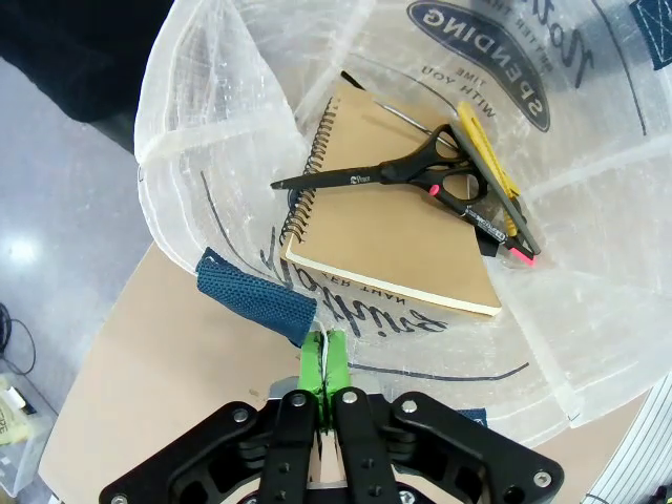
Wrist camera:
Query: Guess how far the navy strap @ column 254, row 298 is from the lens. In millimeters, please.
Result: Roughly 150mm.
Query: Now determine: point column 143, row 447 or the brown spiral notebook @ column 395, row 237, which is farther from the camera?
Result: Point column 143, row 447.
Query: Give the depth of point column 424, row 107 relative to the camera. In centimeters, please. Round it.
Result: Roughly 34cm.
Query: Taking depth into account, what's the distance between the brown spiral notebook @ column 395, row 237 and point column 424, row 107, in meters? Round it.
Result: Roughly 0.16m.
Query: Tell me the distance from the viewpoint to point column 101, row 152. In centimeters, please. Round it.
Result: Roughly 131cm.
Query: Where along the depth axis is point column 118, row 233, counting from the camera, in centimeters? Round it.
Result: Roughly 128cm.
